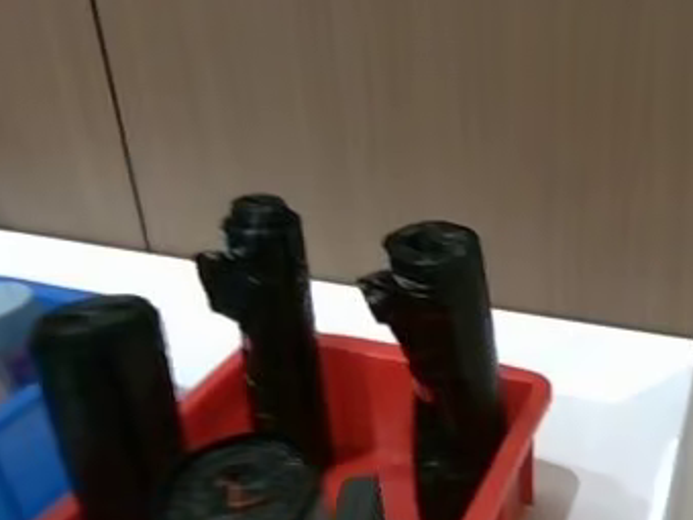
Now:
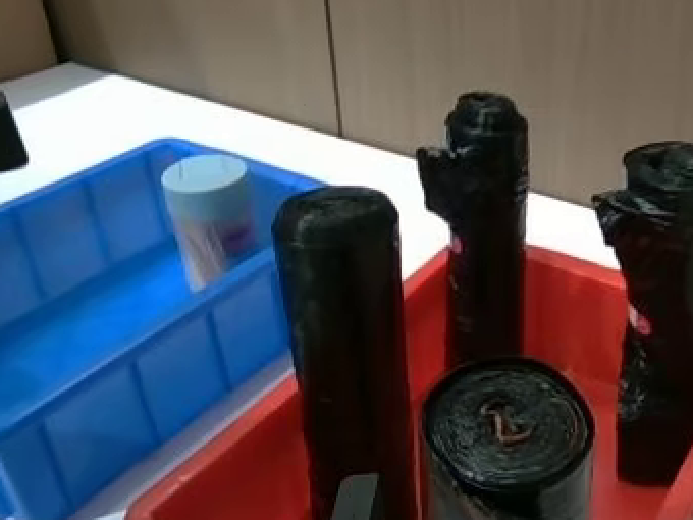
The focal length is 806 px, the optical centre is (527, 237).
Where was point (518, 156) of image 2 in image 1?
[294, 250]
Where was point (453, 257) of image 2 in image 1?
[245, 356]
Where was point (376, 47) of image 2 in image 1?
[174, 161]
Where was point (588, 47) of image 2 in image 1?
[377, 143]
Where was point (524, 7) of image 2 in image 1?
[314, 110]
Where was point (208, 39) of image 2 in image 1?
out of view
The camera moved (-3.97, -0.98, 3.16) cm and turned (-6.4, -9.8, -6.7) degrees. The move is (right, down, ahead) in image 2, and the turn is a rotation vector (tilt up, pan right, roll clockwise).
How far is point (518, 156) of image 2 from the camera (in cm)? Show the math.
Same point in image 1: (294, 250)
Lens distortion: small
With the camera's turn undone = (294, 250) rotated by (6.4, 9.8, 6.7) degrees = (442, 142)
Disparity in x = 442 - 518 = -76 px
Pixels from centre = 442 - 527 = -85 px
Depth = (focal length · move right - pixels from centre · move ahead) / disparity = (806 · (-3.97) - (-85) · 3.16) / (-76) = (-3199.82 - (-268.6)) / (-76) = -2931.22 / (-76) = 38.6 cm
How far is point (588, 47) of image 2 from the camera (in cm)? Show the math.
Same point in image 1: (377, 143)
Lens distortion: small
With the camera's turn undone = (377, 143) rotated by (6.4, 9.8, 6.7) degrees = (532, 43)
Disparity in x = 532 - 588 = -56 px
Pixels from centre = 532 - 527 = 5 px
Depth = (focal length · move right - pixels from centre · move ahead) / disparity = (806 · (-3.97) - 5 · 3.16) / (-56) = (-3199.82 - 15.8) / (-56) = -3215.62 / (-56) = 57.4 cm
